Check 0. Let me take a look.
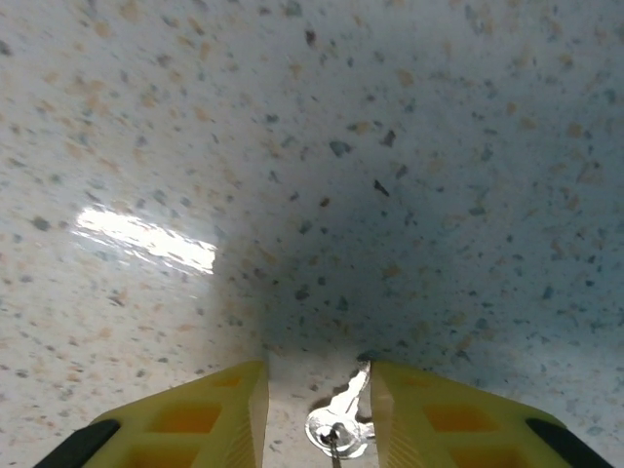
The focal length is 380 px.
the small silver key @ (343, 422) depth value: 4 inches
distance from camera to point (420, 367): 4 inches
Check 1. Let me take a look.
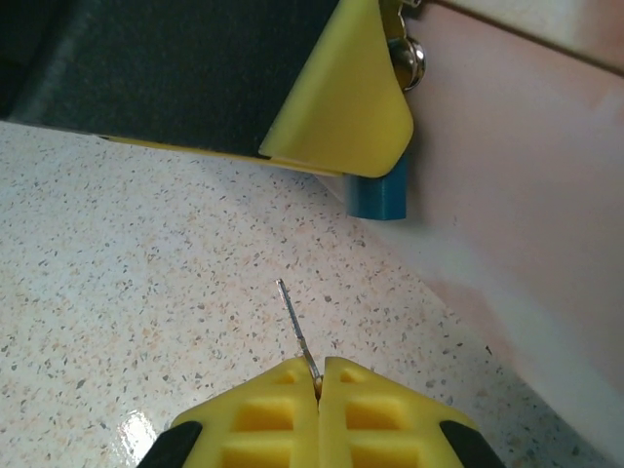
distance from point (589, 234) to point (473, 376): 4 inches
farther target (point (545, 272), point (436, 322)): point (436, 322)
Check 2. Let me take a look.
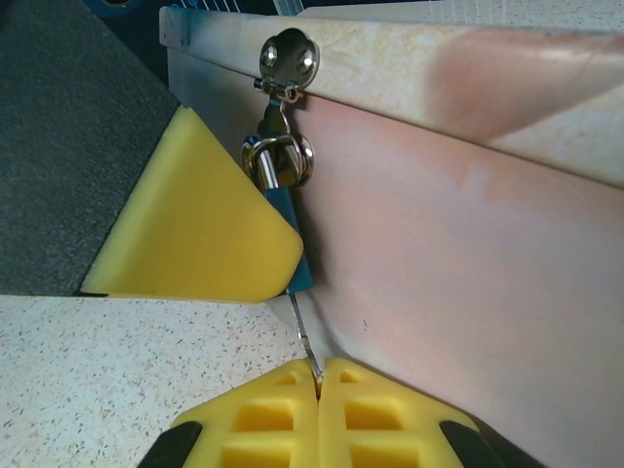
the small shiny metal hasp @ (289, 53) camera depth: 3 inches
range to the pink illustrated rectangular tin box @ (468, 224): 2 inches
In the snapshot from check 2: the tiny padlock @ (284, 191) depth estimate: 3 inches
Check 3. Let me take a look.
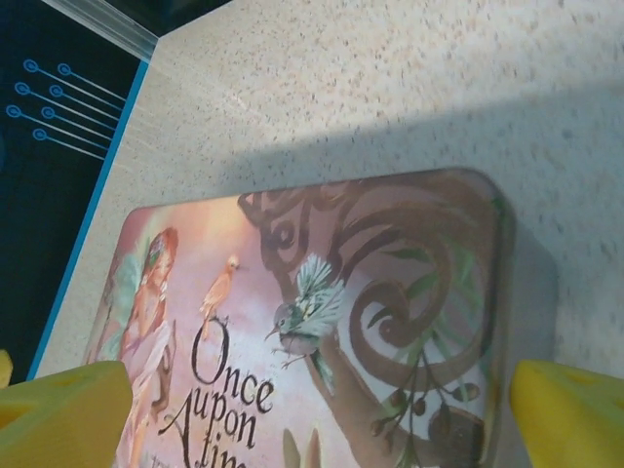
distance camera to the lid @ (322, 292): 5 inches
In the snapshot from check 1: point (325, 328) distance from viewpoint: 7 inches
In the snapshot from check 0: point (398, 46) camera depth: 3 inches
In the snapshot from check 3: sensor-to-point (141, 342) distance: 8 inches
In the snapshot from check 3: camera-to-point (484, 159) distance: 8 inches
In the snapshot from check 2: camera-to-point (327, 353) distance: 4 inches
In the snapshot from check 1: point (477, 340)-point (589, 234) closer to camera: point (589, 234)
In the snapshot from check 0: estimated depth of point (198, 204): 3 inches
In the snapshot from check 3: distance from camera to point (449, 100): 8 inches
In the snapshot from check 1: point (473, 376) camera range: 6 inches
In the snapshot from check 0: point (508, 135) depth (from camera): 3 inches
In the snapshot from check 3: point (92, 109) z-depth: 25 inches
